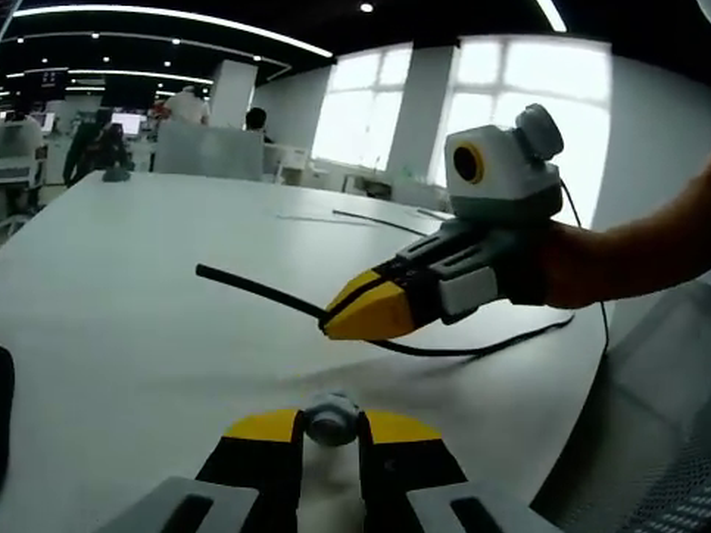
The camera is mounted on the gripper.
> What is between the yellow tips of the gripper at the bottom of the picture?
A small grey round object
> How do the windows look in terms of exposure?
Very bright and overexposed
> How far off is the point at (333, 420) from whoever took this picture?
about 0.4 ft
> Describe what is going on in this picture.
A person's arm reaches in from the right with a yellow-tipped gripper device that is holding a black cable over a white table. Another gripper with yellow tips is at the bottom of the view, with a small grey round object between its tips. Behind the table is an open office with people, monitors and bright windows.
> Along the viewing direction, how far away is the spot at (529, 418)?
about 0.6 ft
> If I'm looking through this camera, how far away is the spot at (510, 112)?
about 7.9 ft
